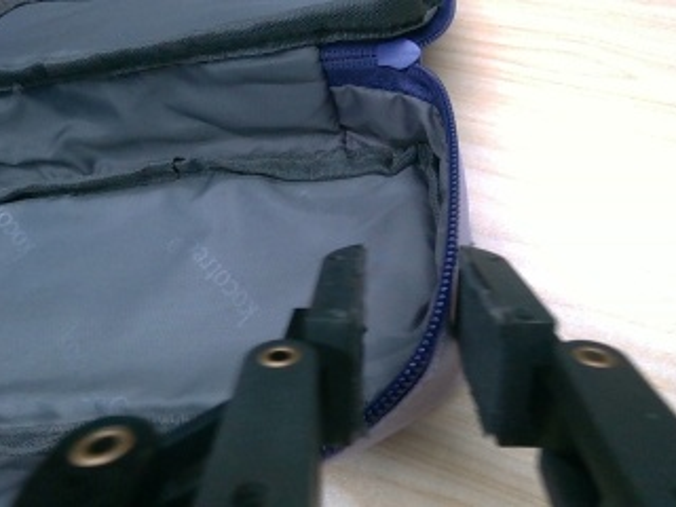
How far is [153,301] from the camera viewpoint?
16.2cm

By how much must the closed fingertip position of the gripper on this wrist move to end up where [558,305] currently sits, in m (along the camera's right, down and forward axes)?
(0.052, 0.010, 0.028)

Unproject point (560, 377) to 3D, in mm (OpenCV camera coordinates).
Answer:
(33, 18, 65)

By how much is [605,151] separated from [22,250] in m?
0.221

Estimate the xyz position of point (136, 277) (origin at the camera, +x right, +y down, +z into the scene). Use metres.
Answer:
(-0.072, 0.009, 0.169)

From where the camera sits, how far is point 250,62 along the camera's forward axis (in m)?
0.160

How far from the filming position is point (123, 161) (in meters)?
0.188

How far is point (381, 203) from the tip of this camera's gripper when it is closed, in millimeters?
57

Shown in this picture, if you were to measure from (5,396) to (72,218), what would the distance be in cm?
6.8

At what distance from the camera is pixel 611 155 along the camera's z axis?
0.158 metres

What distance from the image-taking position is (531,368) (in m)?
0.070

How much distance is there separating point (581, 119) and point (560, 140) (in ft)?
0.043

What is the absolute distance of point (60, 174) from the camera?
19.3 centimetres

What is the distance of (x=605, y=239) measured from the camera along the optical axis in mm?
146

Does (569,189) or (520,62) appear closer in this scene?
(569,189)

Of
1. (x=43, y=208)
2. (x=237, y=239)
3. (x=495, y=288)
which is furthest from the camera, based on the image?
(x=43, y=208)

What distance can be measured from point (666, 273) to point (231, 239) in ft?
0.479

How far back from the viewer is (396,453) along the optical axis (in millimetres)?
130

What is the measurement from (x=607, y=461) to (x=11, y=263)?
203 millimetres

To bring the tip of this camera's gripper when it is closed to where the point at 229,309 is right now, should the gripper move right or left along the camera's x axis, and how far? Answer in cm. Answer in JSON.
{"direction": "left", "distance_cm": 5.2}

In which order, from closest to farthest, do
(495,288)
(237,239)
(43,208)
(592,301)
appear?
(495,288) → (592,301) → (237,239) → (43,208)

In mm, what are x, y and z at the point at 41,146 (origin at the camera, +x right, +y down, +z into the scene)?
(-117, -42, 190)

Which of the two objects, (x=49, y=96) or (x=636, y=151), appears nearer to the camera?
(x=636, y=151)

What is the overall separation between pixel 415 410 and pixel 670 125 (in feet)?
0.457

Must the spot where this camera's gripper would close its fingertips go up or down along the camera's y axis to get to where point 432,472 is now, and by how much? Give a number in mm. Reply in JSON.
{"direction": "down", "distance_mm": 55}

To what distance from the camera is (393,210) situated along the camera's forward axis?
161 mm

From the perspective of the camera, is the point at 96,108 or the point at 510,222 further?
the point at 96,108
